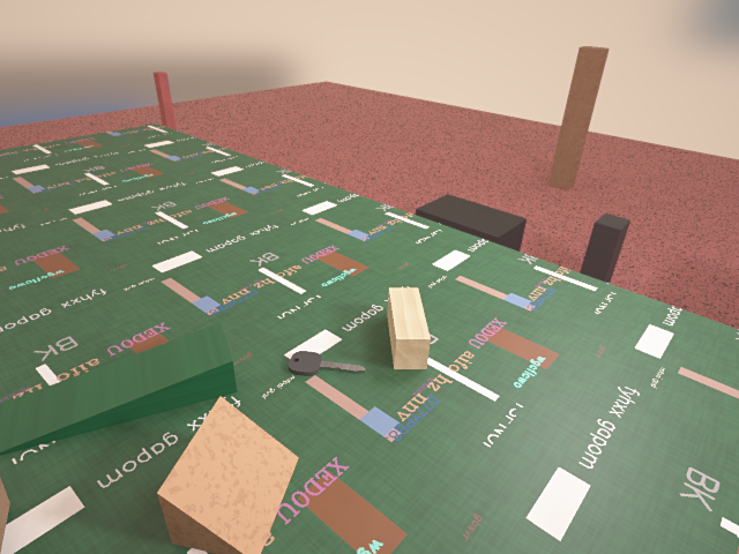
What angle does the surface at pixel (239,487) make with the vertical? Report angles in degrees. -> Approximately 48 deg.
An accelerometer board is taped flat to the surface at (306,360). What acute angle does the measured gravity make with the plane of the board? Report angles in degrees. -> Approximately 90 deg.
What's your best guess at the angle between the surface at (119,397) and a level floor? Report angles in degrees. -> Approximately 10 deg.
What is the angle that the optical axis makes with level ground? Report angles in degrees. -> Approximately 31 deg.
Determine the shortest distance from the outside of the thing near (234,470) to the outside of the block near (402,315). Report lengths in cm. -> Approximately 9 centimetres.
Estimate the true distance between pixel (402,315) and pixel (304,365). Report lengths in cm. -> Approximately 8 centimetres.
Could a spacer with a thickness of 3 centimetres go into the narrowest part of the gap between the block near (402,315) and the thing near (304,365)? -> No.
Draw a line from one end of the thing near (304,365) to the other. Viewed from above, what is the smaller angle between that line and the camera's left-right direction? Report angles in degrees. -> Approximately 9 deg.
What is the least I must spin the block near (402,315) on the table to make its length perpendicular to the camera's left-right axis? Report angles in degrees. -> Approximately 4 deg.
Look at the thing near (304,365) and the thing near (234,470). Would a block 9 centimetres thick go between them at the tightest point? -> No.
